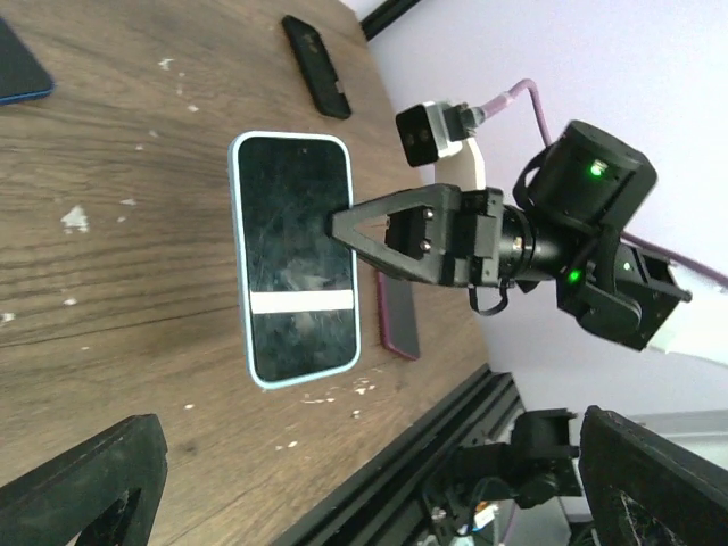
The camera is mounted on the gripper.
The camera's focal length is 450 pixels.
**Question:** Suppose the picture is rotated 180 degrees. Which side of the gripper would the phone @ column 289, row 176 then be on, left or right?
**Answer:** right

**Question:** If the goal is to get the light blue case @ column 243, row 296 nearer the photo's vertical midline, should I tap its left or right side?
**Answer:** left

**Question:** If the camera pans right, does the light blue case @ column 243, row 296 leave the frame later or earlier than whatever is at the centre right now?
**Answer:** earlier

